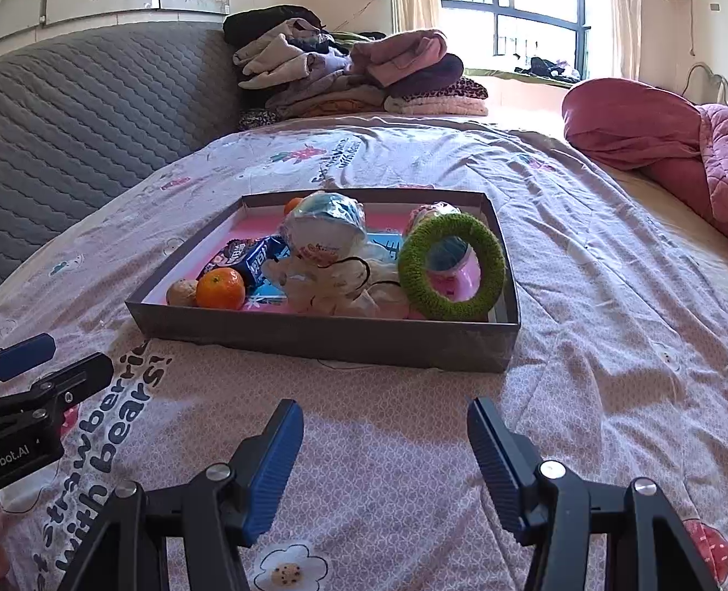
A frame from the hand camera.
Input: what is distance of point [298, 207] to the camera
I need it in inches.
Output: 8.1 in
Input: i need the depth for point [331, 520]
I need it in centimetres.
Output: 12.2 cm
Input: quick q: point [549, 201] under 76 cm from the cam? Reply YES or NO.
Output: YES
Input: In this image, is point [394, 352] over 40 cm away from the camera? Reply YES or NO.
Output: NO
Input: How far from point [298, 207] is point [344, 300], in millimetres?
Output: 66 mm
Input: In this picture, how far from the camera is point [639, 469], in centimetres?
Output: 11.1 cm
